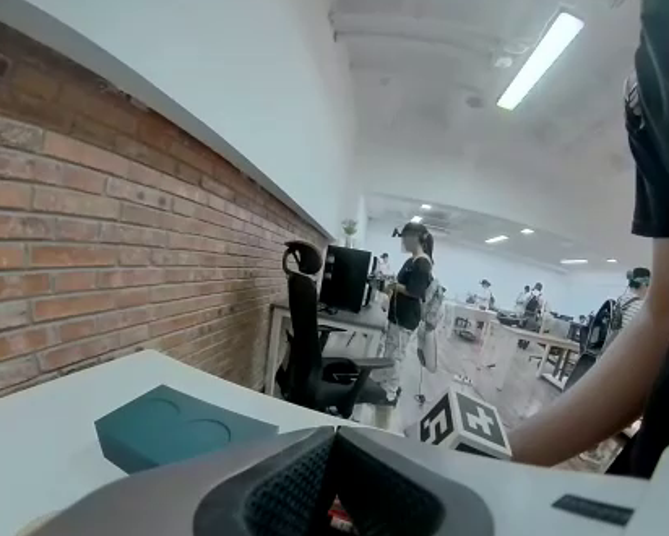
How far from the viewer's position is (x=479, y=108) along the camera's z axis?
2.071 metres

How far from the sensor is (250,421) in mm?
329

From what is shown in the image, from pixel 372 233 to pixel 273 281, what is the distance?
121.53 inches

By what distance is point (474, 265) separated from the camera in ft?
14.055

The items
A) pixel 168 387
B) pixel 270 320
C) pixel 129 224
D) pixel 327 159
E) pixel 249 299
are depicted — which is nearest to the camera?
pixel 168 387

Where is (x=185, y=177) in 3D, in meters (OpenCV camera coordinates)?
(-0.509, -0.326, 0.766)

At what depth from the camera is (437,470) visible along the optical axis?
57 millimetres

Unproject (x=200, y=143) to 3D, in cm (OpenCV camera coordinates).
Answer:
(-47.7, -46.3, 79.4)

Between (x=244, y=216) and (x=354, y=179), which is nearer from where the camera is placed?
(x=244, y=216)

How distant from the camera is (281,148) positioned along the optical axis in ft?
3.902

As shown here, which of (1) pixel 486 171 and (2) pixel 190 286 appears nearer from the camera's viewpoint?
(2) pixel 190 286

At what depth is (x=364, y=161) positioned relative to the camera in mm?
3158

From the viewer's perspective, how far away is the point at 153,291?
0.688 meters

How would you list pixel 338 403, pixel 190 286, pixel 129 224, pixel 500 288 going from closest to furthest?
pixel 129 224
pixel 190 286
pixel 338 403
pixel 500 288

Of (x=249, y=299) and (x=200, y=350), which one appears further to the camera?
(x=249, y=299)

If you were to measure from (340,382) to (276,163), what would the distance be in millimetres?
1218

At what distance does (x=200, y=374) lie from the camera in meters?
0.554

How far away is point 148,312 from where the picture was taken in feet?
2.195

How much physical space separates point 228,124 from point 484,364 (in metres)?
4.305

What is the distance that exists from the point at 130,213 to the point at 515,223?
385.0 cm

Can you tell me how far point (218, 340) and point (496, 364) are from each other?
3.879 meters

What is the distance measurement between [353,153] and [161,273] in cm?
297.5

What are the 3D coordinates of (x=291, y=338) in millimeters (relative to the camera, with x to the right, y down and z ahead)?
(-231, 375, 1257)
